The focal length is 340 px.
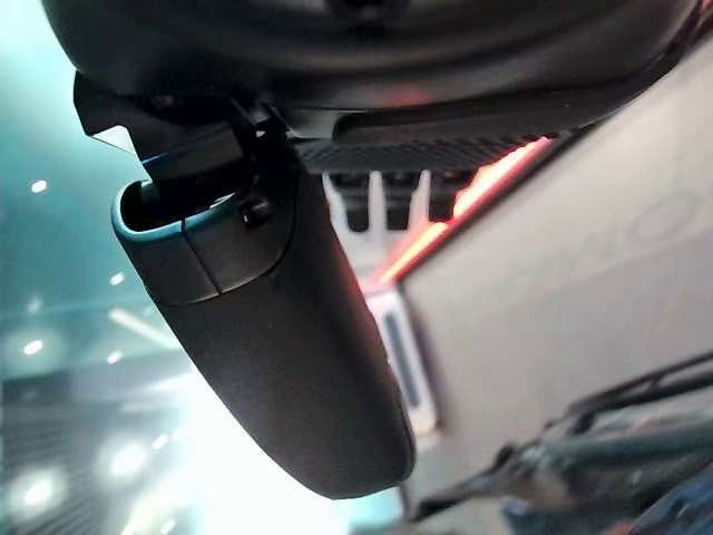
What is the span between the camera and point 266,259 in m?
0.054

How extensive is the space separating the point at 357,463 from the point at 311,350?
0.098 feet

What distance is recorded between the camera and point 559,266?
2.566 ft

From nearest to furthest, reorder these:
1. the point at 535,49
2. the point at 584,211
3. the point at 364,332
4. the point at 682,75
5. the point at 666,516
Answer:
1. the point at 535,49
2. the point at 364,332
3. the point at 666,516
4. the point at 682,75
5. the point at 584,211

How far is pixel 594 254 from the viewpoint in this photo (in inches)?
27.81

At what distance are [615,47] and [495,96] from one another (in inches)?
0.60

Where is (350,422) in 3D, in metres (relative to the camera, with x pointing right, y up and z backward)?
(-0.001, -0.029, -0.068)

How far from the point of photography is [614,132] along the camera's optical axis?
624 mm

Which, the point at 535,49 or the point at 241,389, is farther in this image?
the point at 241,389

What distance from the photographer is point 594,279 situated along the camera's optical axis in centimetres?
71.7

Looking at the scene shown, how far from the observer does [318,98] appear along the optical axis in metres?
0.050

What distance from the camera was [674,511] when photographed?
0.220m

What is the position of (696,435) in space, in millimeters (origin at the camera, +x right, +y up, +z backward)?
(268, -123, -260)

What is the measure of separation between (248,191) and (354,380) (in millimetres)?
39

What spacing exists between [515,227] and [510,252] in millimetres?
68

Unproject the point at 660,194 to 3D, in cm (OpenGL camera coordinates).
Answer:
(52.4, 14.6, -57.9)

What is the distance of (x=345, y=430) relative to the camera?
6.9 centimetres

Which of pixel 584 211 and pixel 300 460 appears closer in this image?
pixel 300 460

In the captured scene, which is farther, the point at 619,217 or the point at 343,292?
the point at 619,217

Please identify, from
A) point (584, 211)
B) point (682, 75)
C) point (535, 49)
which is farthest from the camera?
point (584, 211)

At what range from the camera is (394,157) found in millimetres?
74

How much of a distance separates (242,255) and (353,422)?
0.131 ft

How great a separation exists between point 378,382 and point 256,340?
0.025 m
